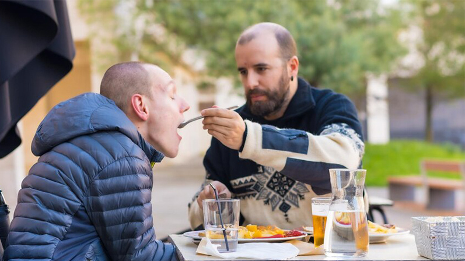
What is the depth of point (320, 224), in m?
2.41
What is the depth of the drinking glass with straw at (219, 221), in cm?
221.7
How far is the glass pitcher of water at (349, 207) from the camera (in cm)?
218.8
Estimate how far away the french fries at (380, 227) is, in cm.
259.4
